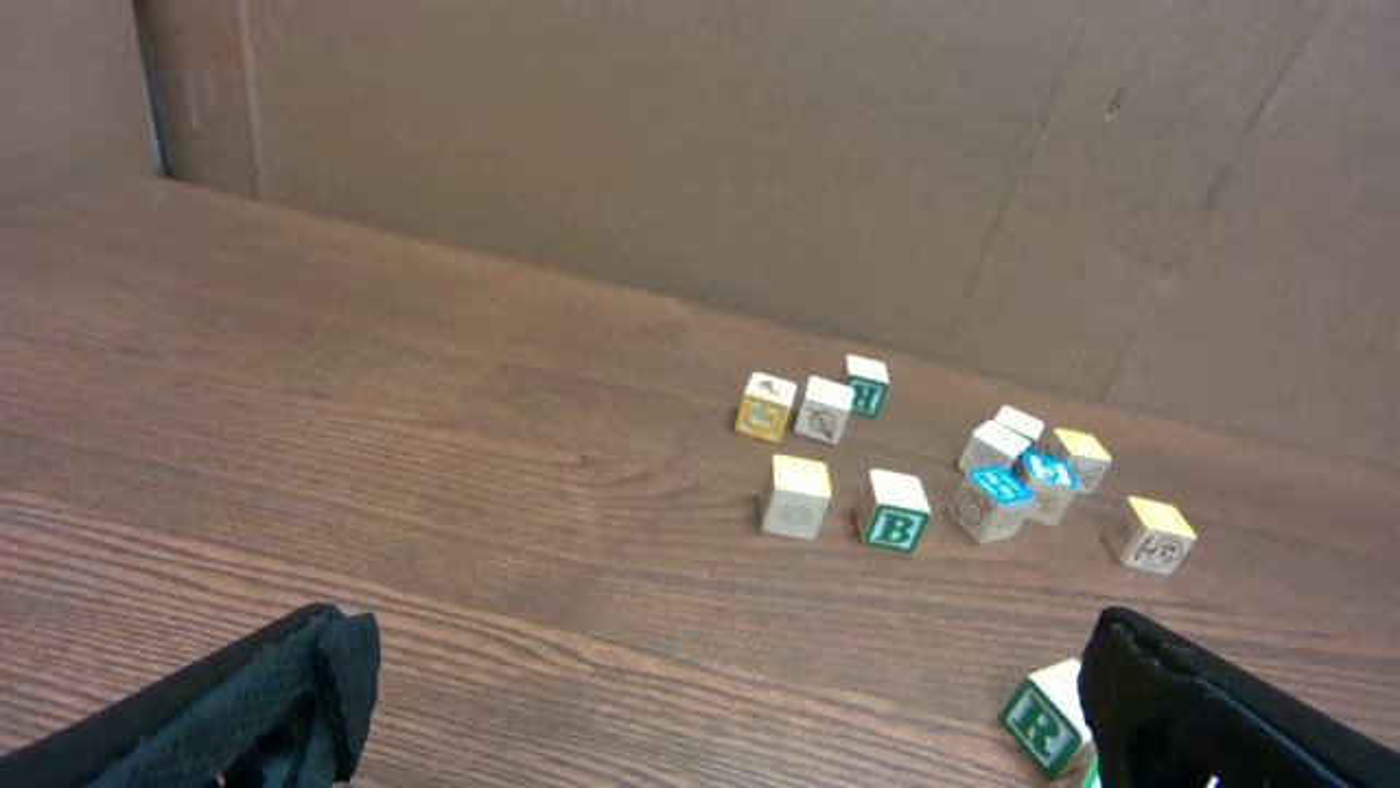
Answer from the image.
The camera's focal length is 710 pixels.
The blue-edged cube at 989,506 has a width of 1.7 inches.
